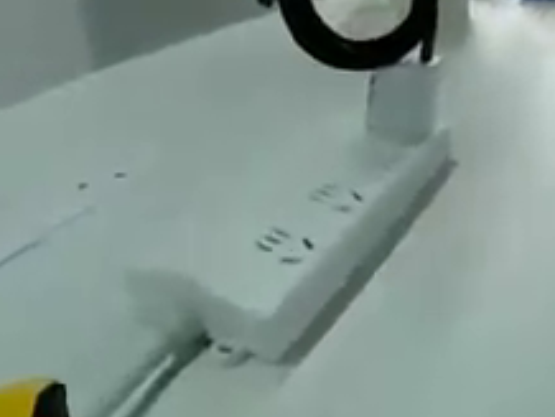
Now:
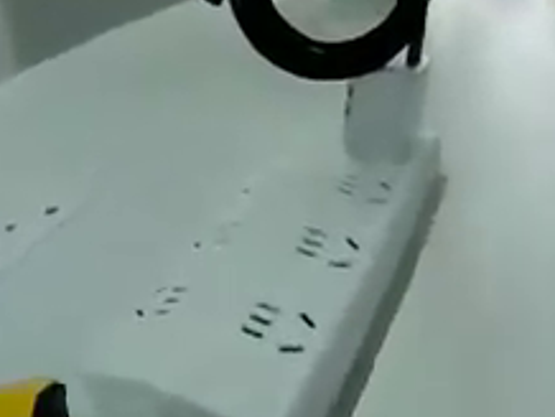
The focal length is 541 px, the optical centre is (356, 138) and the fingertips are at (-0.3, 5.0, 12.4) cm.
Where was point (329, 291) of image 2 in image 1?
[330, 225]
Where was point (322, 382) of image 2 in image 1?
[313, 287]
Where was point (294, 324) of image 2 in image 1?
[297, 245]
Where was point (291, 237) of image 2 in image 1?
[306, 190]
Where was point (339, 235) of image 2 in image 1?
[346, 189]
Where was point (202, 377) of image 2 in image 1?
[217, 271]
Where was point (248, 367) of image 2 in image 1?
[255, 268]
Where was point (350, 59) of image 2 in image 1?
[372, 54]
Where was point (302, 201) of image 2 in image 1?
[320, 168]
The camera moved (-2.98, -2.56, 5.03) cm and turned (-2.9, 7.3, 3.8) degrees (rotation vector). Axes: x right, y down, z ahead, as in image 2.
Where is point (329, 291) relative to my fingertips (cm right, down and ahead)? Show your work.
Match in image 1: (330, 225)
Lens distortion: small
Corrected for the turn = (330, 225) rotated by (2.9, -7.3, -3.8) degrees = (266, 202)
Shift in y = 202 - 291 = -89 px
Pixels from centre = 202 - 138 = 64 px
Depth = (focal length × move down - pixels from centre × move ahead) / shift = (541 × (-2.56) - 64 × 5.03) / (-89) = (-1384.96 - 321.92) / (-89) = -1706.88 / (-89) = 19.2 cm
Right of the camera ≈ -1.0 cm
Down from the camera ≈ 5.6 cm
Offset = (right, down, depth) - fingertips = (-1.0, 5.6, 19.2) - (-0.3, 5.0, 12.4) = (-0.7, 0.6, 6.8) cm
Between the fingers? no
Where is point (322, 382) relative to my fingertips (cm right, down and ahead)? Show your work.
Match in image 1: (313, 287)
Lens distortion: too large to triangulate
Estimated depth ≈ 15.7 cm
Right of the camera ≈ -1.1 cm
Down from the camera ≈ 7.7 cm
Offset = (right, down, depth) - fingertips = (-1.1, 7.7, 15.7) - (-0.3, 5.0, 12.4) = (-0.8, 2.7, 3.3) cm
Between the fingers? no
